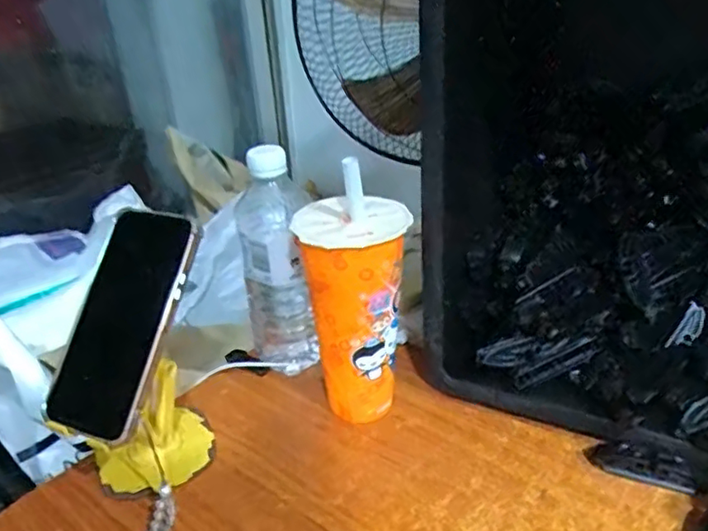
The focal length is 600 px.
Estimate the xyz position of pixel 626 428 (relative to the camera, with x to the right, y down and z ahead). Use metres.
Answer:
(0.202, 0.121, 0.442)

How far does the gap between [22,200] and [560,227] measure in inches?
43.83

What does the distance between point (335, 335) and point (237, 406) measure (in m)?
0.135

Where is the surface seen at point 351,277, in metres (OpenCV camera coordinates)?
(-0.001, 0.009, 0.431)

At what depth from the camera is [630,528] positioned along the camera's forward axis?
0.407 meters

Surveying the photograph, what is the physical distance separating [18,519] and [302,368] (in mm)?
254

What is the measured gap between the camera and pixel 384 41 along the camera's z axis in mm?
667

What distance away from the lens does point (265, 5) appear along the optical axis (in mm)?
1439

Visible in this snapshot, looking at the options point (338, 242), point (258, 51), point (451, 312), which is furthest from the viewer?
point (258, 51)

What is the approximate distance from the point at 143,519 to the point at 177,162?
0.956 metres

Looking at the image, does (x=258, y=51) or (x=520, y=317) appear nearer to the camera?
(x=520, y=317)

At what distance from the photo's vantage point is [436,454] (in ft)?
1.550

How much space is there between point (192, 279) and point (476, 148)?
28.99 inches

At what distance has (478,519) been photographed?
0.418 m

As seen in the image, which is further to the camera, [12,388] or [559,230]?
[12,388]

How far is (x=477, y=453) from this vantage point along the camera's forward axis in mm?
473

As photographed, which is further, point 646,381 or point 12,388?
point 12,388

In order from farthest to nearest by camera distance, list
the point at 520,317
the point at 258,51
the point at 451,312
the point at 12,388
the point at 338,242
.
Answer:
the point at 258,51
the point at 12,388
the point at 451,312
the point at 520,317
the point at 338,242

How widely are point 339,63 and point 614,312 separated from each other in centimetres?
44.5

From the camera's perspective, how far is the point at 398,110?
747 mm

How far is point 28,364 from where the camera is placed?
68.3cm

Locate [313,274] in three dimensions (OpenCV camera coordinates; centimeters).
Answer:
(-3.0, 0.7, 44.6)

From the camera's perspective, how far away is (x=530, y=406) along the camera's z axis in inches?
19.45
